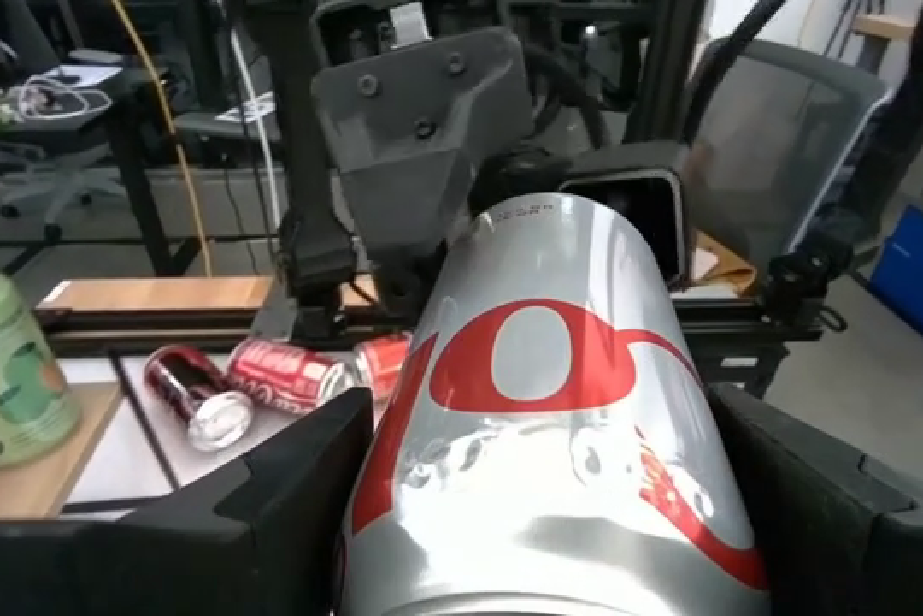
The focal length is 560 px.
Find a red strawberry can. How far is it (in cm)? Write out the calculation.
Position in the image: (289, 377)
Endpoints: (280, 409), (299, 348)
Size in pixels = sqrt((299 - 280)^2 + (409 - 348)^2) = 64 px
Real size ≈ 6.4 cm
Depth = focal length * real size / size in pixels = 560 * 6.4 / 64 = 56.0 cm
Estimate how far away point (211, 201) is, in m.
2.609
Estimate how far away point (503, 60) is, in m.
0.141
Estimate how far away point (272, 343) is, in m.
0.590
